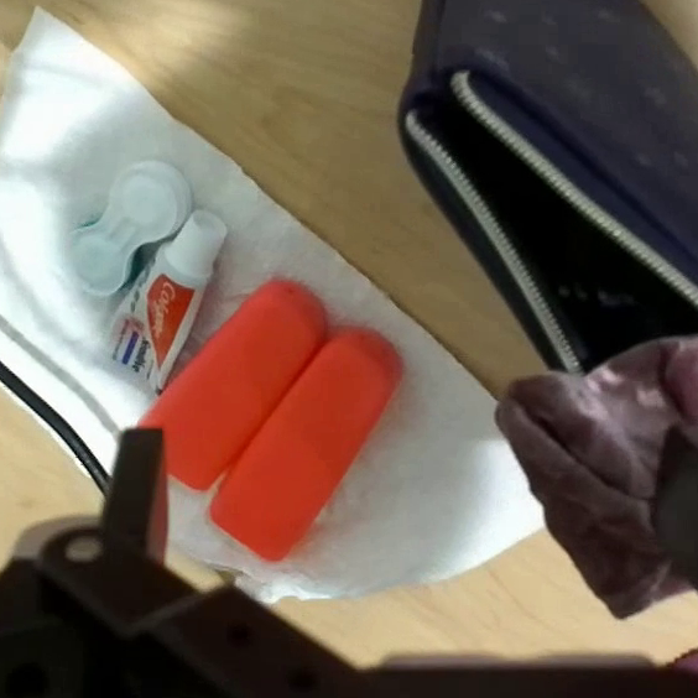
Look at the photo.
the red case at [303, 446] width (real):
39 mm
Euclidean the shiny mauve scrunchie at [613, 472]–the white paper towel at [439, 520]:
201 mm
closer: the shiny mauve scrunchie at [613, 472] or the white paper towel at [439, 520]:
the shiny mauve scrunchie
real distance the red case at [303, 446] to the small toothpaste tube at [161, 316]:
78 mm
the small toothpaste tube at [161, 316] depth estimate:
370 mm
